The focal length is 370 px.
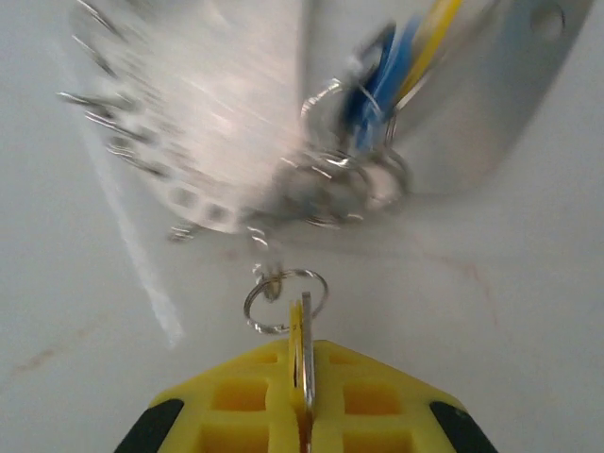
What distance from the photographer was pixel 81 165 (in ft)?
0.375

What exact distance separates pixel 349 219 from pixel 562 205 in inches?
2.58

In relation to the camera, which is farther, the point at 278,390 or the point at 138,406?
the point at 138,406

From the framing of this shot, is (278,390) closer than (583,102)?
Yes

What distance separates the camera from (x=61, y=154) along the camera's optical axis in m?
0.114

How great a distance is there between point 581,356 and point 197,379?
122 millimetres

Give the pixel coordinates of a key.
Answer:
(307,330)

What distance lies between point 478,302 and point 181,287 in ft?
0.312

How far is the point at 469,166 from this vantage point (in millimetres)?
112

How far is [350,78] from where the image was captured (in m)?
0.109

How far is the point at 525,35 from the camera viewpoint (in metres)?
0.107

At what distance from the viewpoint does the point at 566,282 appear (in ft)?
0.381

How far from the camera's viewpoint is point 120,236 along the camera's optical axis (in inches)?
4.61

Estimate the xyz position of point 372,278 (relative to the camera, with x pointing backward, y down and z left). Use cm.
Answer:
(-11.7, 1.7, -2.3)

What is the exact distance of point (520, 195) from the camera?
0.371ft

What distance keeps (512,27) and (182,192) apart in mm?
110

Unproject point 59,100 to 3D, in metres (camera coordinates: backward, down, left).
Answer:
(-0.112, -0.039, 0.073)
